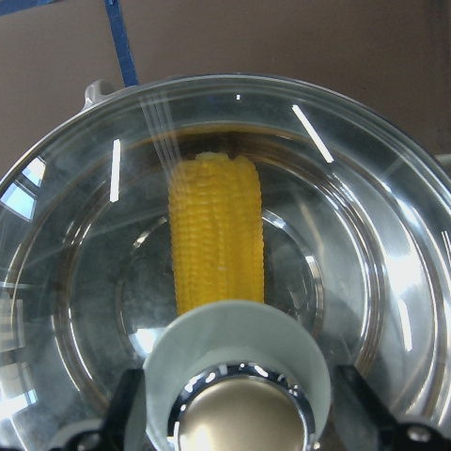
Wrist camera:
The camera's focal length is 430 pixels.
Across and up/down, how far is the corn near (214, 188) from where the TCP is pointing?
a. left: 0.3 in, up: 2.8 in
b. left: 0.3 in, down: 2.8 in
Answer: a.
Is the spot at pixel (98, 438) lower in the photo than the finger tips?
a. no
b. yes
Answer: b.
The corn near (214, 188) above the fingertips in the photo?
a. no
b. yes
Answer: b.
